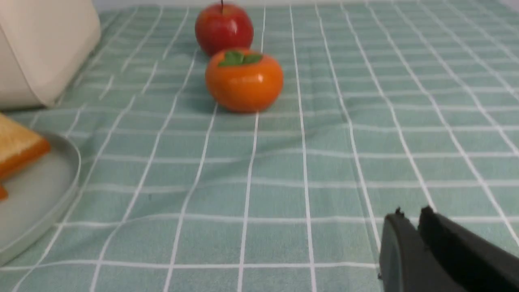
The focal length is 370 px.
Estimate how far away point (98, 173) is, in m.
0.328
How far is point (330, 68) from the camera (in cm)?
45.9
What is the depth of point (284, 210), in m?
0.283
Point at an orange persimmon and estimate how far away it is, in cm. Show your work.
Location: (244, 72)
Edge pixels: (205, 80), (283, 80)
Size in the image = 283 - 205 = 78 px
Actual size ~ 8.1 cm
Distance = focal length * actual size / size in the image = 370 * 8.1 / 78 = 38.4 cm
